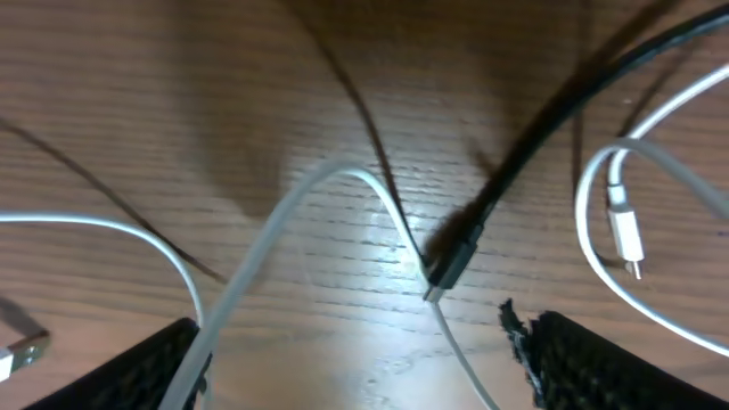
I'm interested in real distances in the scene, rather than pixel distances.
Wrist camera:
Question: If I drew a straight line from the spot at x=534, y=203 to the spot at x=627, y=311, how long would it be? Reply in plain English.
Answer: Straight line: 68 mm.

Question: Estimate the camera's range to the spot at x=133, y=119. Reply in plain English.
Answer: Looks like 110 mm.

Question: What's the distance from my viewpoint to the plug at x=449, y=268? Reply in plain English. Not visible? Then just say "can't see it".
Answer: Looks like 128 mm.

